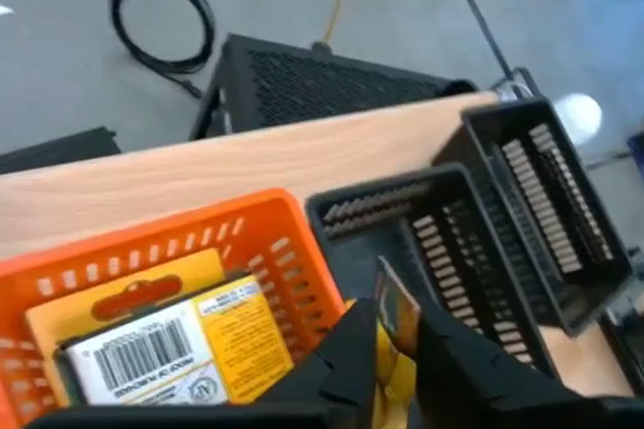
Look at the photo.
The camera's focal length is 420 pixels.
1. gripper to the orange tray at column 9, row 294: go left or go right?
Left.
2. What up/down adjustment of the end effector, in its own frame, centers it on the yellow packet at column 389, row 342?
Down 0.3 cm.
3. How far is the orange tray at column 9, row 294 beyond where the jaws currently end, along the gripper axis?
1.7 cm.
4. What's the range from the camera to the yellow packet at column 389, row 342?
10.2 cm.
